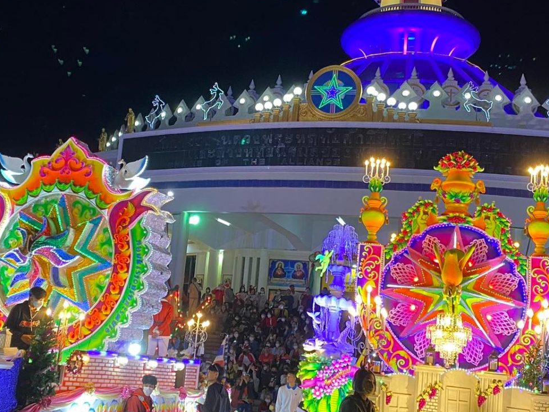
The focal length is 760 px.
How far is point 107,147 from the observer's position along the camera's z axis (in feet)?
103

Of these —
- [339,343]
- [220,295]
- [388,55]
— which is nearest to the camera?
[339,343]

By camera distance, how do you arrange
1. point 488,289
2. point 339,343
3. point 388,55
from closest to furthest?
point 488,289
point 339,343
point 388,55

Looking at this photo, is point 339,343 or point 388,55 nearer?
point 339,343

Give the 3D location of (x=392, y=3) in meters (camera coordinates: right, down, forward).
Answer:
(5.96, -10.30, 39.33)

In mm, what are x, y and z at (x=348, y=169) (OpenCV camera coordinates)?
(2471, -1253, 26108)

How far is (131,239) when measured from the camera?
11.9 m

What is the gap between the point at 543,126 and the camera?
26907 millimetres

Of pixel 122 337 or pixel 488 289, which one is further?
pixel 122 337

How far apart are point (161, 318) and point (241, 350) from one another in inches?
300

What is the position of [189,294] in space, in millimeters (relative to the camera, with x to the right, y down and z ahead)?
(-2734, 2821, 24317)

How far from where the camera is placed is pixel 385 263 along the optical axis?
31.8 feet

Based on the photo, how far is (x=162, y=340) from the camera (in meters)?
13.2

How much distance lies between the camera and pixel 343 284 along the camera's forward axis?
11.6 metres

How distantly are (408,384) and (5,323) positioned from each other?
533cm

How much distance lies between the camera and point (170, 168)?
28239 mm

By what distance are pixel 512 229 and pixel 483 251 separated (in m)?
17.3

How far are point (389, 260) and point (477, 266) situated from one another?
104 centimetres

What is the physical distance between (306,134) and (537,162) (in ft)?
25.0

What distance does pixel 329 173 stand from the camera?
85.8 ft

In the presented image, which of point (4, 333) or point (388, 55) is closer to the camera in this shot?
point (4, 333)

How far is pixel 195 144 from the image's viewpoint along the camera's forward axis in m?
28.1

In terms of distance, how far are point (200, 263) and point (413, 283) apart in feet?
80.6
